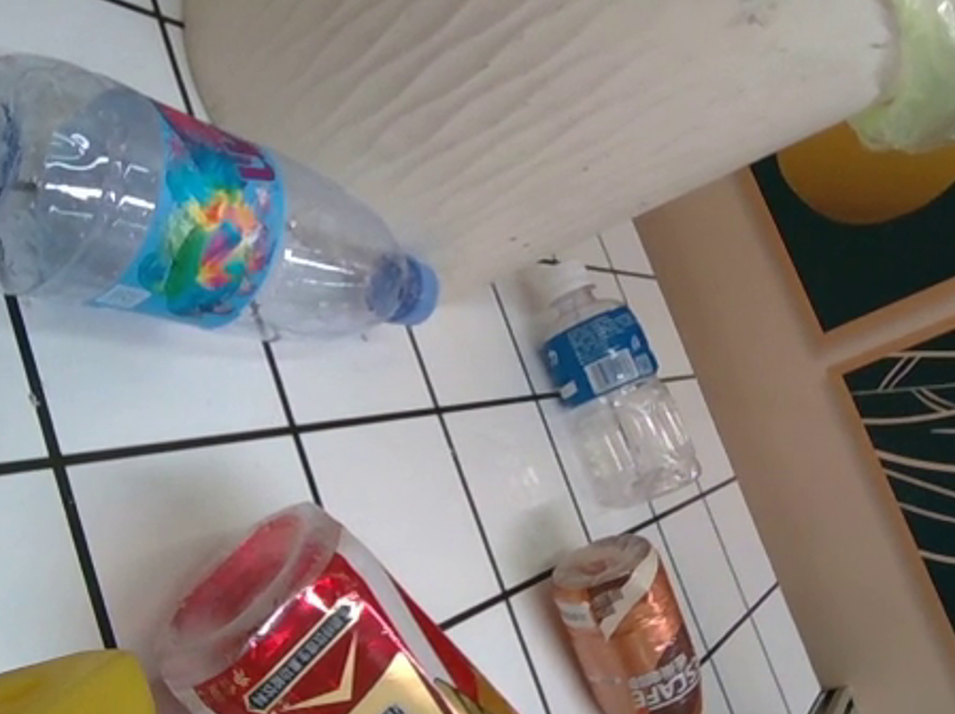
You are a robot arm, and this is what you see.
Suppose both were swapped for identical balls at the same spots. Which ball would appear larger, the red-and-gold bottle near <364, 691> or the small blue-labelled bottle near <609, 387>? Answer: the red-and-gold bottle
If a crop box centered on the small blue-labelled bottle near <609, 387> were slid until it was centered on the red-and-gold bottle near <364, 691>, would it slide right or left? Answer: left
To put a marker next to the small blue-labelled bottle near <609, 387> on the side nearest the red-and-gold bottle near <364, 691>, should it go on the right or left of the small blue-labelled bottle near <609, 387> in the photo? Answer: left
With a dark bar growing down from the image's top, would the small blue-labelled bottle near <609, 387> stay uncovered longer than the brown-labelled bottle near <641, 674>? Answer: no
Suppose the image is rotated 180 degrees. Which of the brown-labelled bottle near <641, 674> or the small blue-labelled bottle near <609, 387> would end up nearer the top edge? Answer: the brown-labelled bottle
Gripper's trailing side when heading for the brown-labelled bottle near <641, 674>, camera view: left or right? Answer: left
